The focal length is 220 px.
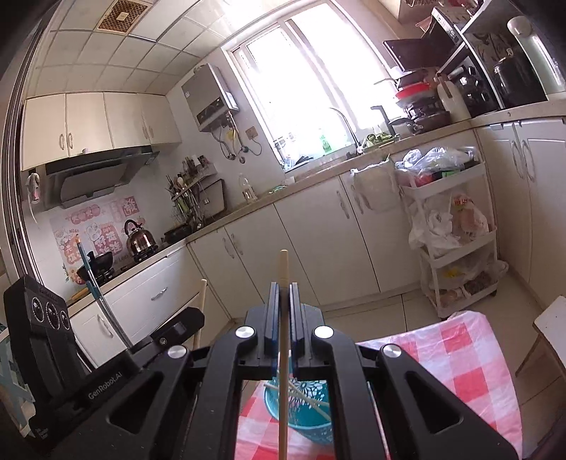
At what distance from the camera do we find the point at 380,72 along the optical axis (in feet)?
3.76

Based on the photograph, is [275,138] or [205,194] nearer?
[275,138]

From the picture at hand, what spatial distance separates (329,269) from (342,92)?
1283 millimetres

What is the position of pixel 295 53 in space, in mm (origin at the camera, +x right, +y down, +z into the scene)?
(90, -1507, 1320)

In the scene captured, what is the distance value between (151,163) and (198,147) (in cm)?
56.2

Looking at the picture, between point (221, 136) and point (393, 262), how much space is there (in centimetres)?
159.1

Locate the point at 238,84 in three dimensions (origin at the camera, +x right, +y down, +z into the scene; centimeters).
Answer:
(-38.0, -127.5, 146.0)

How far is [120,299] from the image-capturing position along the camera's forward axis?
0.89m

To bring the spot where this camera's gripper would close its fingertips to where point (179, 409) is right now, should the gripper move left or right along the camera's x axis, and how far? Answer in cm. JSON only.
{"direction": "left", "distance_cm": 3.4}

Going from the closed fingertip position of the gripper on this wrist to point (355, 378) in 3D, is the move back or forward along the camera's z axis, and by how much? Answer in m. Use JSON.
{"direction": "back", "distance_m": 0.075}

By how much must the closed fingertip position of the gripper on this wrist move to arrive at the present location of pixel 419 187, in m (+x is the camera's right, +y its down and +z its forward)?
(0.469, -0.211, 0.509)

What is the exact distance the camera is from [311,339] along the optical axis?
78 millimetres

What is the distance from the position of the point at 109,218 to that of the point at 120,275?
2.622 ft

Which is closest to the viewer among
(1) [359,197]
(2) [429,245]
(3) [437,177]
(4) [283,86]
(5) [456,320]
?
(5) [456,320]

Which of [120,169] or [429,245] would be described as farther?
[120,169]

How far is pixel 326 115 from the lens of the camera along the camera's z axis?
1.42m

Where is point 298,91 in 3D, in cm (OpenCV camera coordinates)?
(10.9, -114.5, 144.1)

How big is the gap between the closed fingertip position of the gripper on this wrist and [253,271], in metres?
1.24

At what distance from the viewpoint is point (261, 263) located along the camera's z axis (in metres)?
1.30

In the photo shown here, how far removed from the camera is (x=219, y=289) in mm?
1518

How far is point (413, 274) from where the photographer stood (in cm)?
99.7

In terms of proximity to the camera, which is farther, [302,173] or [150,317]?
[302,173]

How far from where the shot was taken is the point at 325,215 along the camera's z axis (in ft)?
3.48

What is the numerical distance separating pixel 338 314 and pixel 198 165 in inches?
62.49

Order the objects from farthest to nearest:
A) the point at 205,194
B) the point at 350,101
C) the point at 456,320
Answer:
the point at 205,194 > the point at 350,101 > the point at 456,320

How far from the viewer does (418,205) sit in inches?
25.57

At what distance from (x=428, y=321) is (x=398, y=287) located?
285 mm
